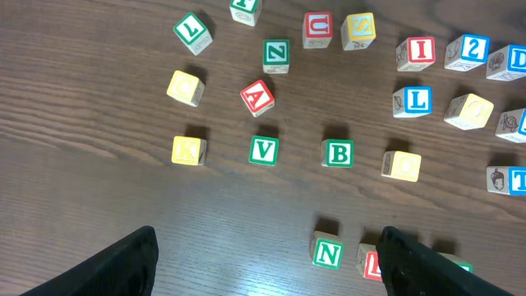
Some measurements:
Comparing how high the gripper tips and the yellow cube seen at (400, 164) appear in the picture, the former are lower.
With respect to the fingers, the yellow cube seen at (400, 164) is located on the right.
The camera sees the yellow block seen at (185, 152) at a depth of 29.8 centimeters.
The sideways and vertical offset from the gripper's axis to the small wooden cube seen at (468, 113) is 22.6 centimeters to the right and 2.2 centimeters down.
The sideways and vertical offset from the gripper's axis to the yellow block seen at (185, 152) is 8.8 centimeters to the left and 6.3 centimeters down.
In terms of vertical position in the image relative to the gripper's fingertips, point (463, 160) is further up.
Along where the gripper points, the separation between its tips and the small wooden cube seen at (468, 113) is 20.9 centimeters.
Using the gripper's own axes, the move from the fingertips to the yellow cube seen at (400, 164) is 14.9 centimeters to the right, 7.3 centimeters down and 18.4 centimeters forward.
